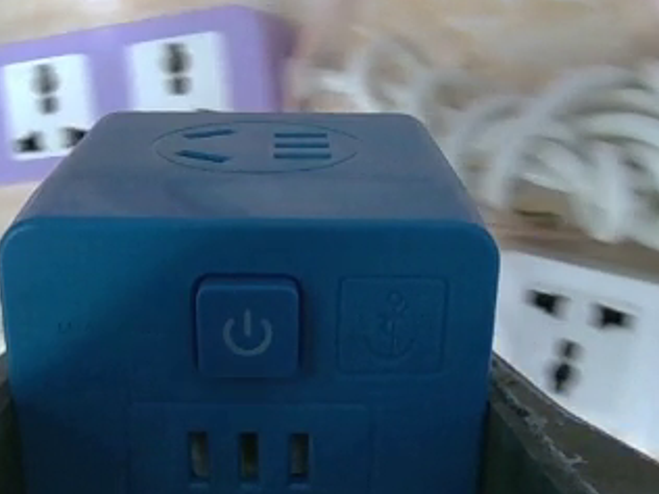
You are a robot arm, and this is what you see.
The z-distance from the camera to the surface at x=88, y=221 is 4 inches.
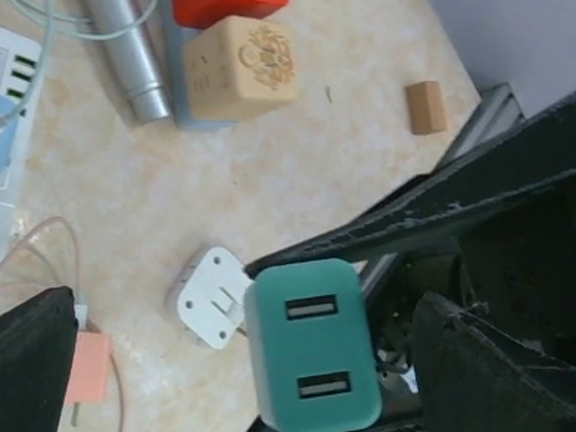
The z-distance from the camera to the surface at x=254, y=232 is 20 inches.
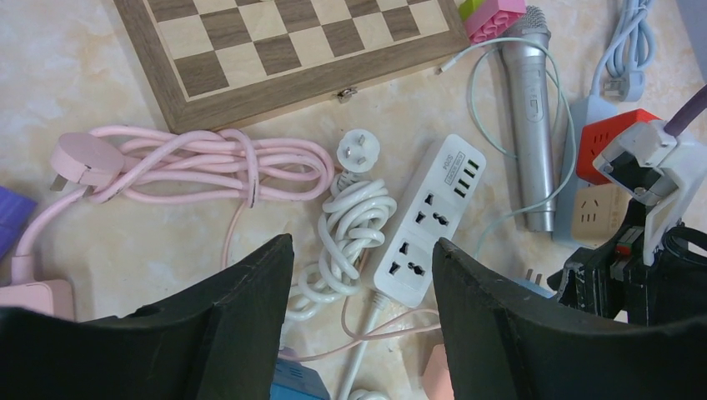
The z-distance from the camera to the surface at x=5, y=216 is 9 inches.
